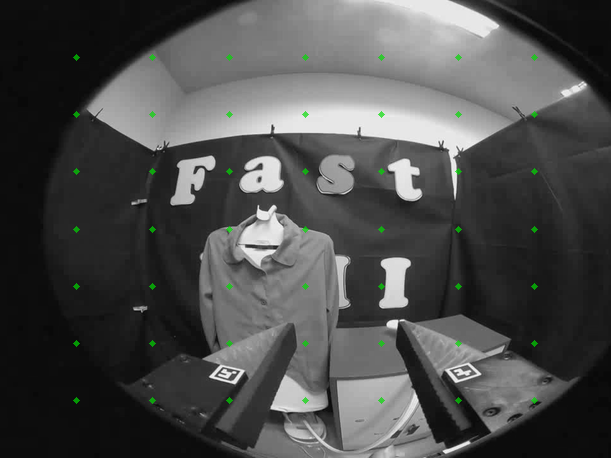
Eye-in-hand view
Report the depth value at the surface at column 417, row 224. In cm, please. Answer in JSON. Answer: {"estimate_cm": 97.3}
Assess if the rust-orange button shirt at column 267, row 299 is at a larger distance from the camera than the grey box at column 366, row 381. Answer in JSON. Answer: {"estimate": true}
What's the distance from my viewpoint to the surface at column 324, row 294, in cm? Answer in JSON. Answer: {"estimate_cm": 54.7}
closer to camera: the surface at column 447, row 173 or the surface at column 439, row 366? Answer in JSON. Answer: {"estimate": "surface at column 439, row 366"}
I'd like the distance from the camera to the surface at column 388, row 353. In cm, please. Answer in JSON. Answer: {"estimate_cm": 43.1}
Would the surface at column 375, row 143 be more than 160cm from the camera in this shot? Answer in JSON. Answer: {"estimate": false}
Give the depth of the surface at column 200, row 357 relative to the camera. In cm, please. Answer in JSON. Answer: {"estimate_cm": 89.9}
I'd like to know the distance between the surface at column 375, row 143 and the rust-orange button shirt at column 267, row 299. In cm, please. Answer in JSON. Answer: {"estimate_cm": 105.4}
